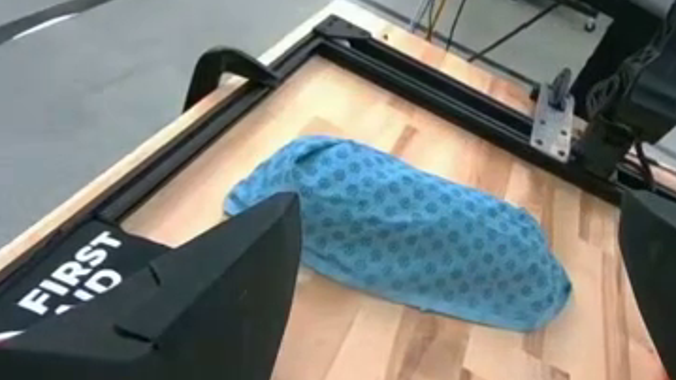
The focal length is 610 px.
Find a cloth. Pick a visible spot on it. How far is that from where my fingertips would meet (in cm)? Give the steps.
Where the fingertips would meet: pixel (467, 214), depth: about 11.0 cm
Cloth: pixel (415, 239), depth: about 48.0 cm
Forward = object depth - fingertip depth = 48.0 - 11.0 = 37.0 cm
Right of the fingertips: about -0.6 cm
Down from the fingertips: about 8.5 cm
Distance = sqrt(forward^2 + right^2 + down^2) = sqrt(37.0^2 + (-0.6)^2 + 8.5^2) = 38.0 cm
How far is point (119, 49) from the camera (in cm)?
206.8
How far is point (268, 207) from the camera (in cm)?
9.7
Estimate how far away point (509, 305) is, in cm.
50.6
